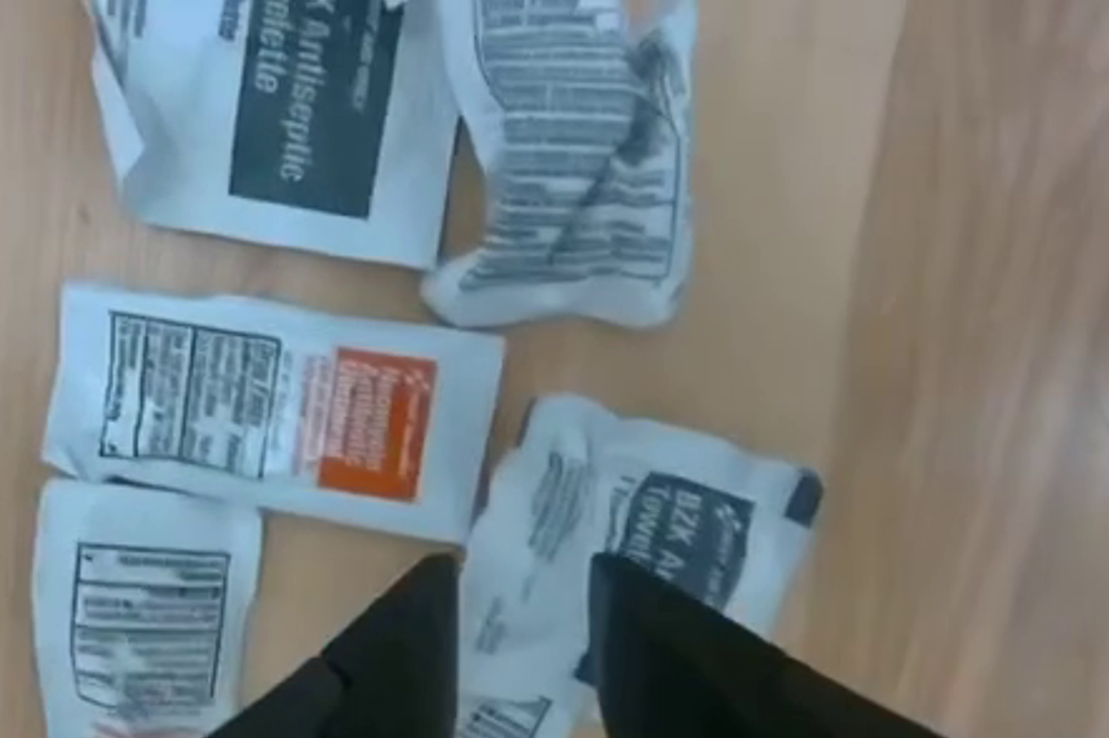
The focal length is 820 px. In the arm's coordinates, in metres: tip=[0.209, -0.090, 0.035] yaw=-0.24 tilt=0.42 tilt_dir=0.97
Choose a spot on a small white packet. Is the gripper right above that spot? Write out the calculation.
Small white packet: pixel (267, 405)
Going straight down, the gripper lands at: (505, 583)
Gap right in the image ≈ -0.036 m
Gap up in the image ≈ 0.027 m
Image right, in the arm's axes = (cos(yaw), sin(yaw)) = (cos(-0.24), sin(-0.24)) = (0.971, -0.238)
Image up, in the arm's axes = (-sin(yaw), cos(yaw)) = (0.238, 0.971)
Move = gap right × image right + gap up × image up = -0.036 × (0.971, -0.238) + 0.027 × (0.238, 0.971) = (-0.029, 0.035) m
New position = tip + move = (0.209, -0.090) + (-0.029, 0.035) = (0.180, -0.055) m
Distance to move = √((-0.029)² + 0.035²) = 0.045 m
Lined up (within 0.02 m)? 0.045 ≥ 0.02, so no
